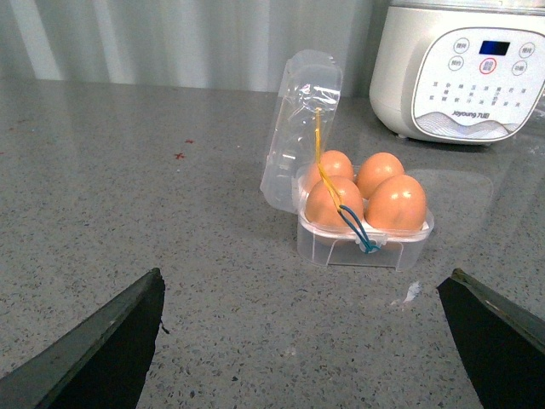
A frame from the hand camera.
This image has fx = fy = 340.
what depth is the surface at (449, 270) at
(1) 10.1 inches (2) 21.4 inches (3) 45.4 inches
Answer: (1)
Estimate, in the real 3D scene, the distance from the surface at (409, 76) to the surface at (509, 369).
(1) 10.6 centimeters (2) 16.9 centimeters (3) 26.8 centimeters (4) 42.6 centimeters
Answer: (4)
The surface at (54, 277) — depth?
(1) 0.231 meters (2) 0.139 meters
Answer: (1)
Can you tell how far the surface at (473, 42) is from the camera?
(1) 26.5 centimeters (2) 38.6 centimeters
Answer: (2)
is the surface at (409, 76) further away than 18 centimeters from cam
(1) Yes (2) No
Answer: (1)
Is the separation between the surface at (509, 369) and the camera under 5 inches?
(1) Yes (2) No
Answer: (1)
